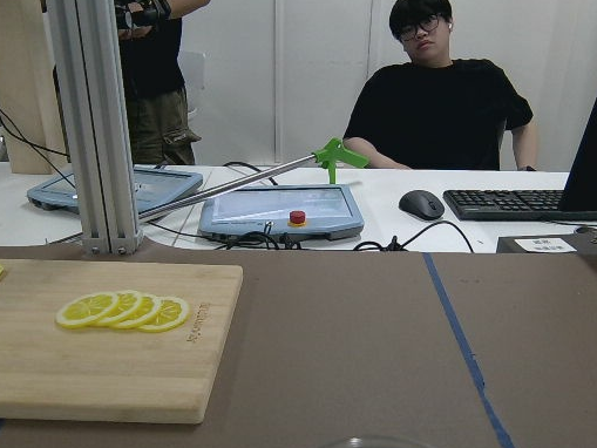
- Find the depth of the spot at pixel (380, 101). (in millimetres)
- 1813 mm
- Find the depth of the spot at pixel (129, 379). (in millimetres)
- 452 mm
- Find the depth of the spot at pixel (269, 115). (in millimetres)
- 2588 mm
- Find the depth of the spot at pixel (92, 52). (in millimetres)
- 594 mm
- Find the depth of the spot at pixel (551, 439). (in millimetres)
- 413 mm
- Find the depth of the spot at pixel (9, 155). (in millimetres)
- 1302 mm
